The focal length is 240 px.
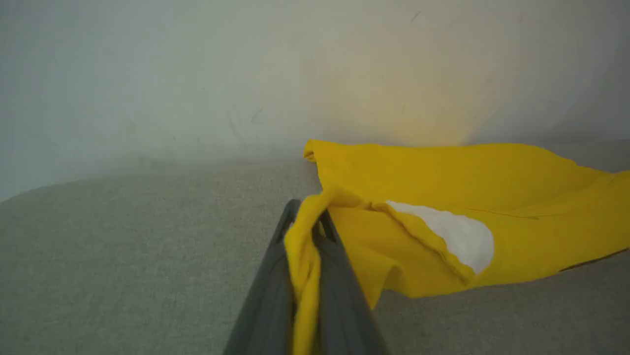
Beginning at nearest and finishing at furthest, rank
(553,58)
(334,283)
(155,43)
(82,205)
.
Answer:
(334,283) → (82,205) → (155,43) → (553,58)

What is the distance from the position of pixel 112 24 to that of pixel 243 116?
7.04 inches

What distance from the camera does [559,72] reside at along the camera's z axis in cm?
34.6

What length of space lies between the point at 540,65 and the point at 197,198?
1.619ft

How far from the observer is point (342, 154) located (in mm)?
312

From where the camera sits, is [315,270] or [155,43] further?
[155,43]

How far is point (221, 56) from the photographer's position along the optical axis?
0.295 m

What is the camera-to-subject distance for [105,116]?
34.2 cm

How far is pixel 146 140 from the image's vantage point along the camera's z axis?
1.256 feet

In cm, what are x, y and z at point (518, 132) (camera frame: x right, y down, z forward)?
(38.2, -7.3, 44.0)

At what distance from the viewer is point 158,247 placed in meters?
0.208

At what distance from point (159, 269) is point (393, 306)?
0.187m

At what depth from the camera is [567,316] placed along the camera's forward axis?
178 millimetres

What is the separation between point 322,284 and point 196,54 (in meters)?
0.319

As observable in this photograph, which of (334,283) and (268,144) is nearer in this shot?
(334,283)

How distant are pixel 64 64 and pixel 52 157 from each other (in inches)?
8.04

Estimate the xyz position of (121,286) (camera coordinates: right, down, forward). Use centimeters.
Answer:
(-15.0, 9.0, 18.3)

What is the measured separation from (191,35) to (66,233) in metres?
0.240

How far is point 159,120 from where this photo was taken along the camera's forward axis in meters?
0.356

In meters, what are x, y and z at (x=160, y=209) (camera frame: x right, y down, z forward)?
(-0.152, 0.037, 0.239)

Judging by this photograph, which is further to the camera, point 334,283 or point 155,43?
point 155,43

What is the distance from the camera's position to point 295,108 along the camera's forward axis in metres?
0.363

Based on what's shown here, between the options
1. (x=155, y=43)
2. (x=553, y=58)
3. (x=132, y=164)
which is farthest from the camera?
(x=132, y=164)
